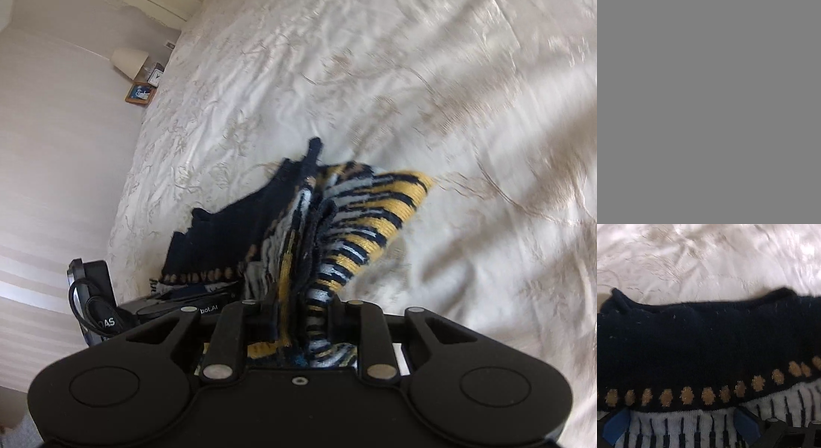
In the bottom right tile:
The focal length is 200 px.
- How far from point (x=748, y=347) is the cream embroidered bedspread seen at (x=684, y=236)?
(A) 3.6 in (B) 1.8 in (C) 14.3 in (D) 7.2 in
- D
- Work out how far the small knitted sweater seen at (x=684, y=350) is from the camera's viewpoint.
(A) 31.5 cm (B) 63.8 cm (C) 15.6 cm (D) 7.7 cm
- C
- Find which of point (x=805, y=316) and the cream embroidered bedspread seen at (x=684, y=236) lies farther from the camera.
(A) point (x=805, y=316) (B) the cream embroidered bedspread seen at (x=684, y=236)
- B
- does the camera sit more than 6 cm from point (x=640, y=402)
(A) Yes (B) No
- A
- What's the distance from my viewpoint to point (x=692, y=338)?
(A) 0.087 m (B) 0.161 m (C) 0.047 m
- B
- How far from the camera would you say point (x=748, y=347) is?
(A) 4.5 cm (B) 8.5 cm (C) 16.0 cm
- C
